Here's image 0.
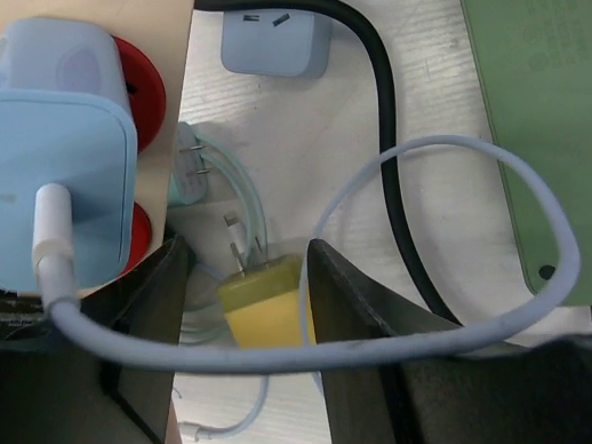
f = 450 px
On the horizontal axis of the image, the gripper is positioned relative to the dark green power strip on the left.
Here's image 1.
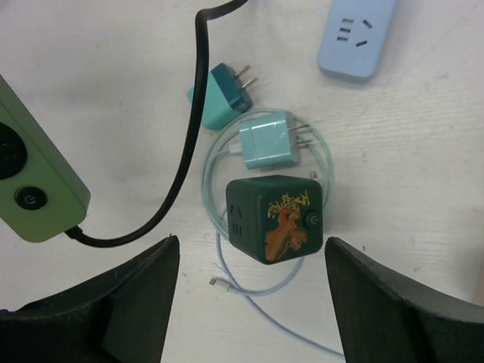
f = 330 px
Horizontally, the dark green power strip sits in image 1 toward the left.
